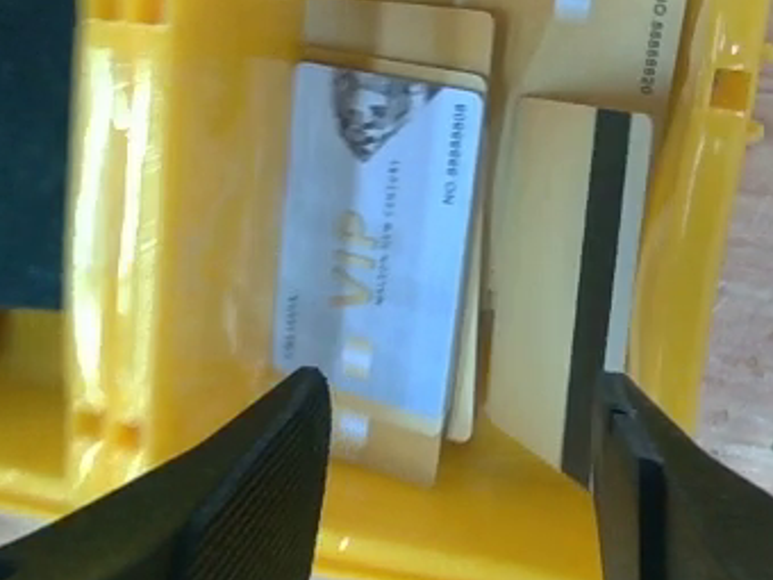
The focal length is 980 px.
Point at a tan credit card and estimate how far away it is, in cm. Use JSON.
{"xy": [578, 153], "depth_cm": 24.1}
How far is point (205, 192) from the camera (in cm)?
21.0
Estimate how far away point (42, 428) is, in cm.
27.1
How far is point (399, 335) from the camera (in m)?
0.256
